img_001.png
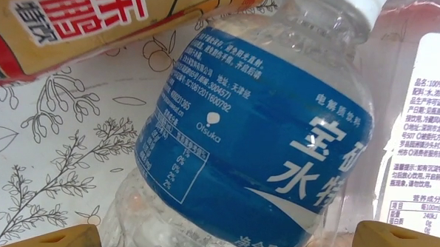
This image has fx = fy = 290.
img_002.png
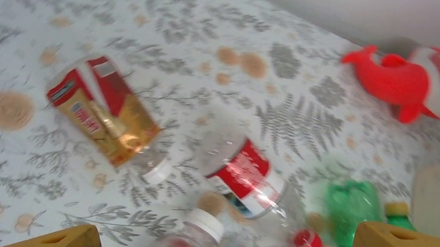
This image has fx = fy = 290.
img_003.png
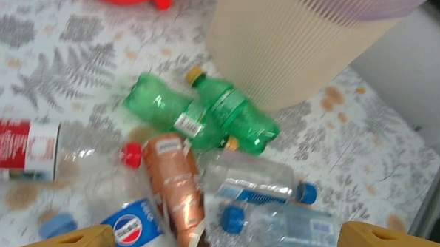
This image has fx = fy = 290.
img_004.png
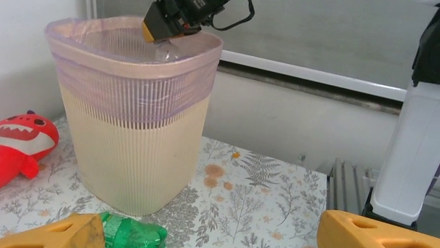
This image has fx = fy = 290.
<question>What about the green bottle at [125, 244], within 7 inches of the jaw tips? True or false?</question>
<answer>false</answer>
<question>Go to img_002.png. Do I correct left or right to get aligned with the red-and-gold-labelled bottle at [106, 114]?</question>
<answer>That's left.</answer>
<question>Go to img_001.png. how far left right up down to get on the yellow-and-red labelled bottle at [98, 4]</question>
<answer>Jog 1.2 inches left and 2.7 inches up.</answer>
